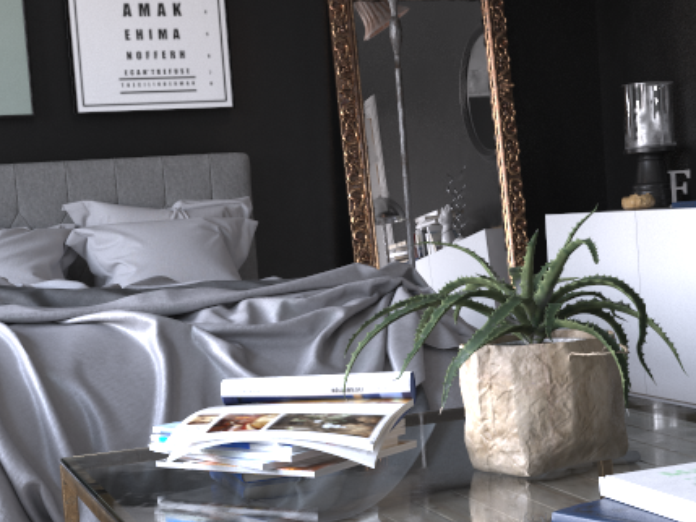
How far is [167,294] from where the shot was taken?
495cm

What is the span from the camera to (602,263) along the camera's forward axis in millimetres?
6760

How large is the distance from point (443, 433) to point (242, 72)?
5.04 metres

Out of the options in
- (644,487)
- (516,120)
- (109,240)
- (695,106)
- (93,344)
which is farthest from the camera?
(516,120)

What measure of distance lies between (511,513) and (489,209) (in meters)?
5.86

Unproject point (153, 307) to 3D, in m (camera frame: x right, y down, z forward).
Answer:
(-0.64, 0.15, 4.78)

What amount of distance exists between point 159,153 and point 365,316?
107 inches

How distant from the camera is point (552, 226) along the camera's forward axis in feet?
23.7

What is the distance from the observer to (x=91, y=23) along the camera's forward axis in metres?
7.07

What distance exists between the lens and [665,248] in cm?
620

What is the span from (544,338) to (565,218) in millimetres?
5029

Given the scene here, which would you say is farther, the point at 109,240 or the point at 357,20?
the point at 357,20

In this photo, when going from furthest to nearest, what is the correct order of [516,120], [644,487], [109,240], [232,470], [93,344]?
[516,120], [109,240], [93,344], [232,470], [644,487]

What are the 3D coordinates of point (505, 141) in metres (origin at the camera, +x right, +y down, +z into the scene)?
(0.84, -0.64, 7.68)

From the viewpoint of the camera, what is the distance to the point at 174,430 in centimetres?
218

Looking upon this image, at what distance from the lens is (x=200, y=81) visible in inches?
285

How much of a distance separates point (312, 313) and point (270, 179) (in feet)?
9.19

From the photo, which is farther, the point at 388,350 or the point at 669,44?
the point at 669,44

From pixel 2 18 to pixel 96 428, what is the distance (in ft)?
10.5

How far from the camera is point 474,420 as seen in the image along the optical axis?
212 cm

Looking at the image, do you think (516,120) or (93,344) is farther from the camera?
(516,120)

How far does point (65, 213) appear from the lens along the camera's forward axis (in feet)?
22.7

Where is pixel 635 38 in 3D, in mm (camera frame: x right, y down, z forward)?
(1526, -1186, 7594)
